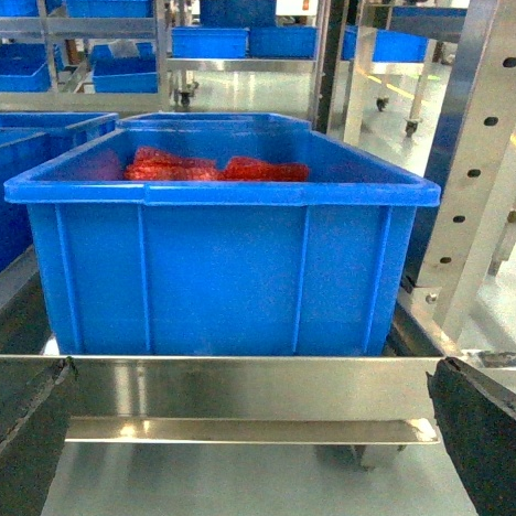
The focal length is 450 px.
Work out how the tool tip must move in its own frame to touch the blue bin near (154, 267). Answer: left 2.3 inches, down 4.4 inches, forward 9.6 inches
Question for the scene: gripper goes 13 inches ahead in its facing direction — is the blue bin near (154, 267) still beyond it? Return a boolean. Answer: false
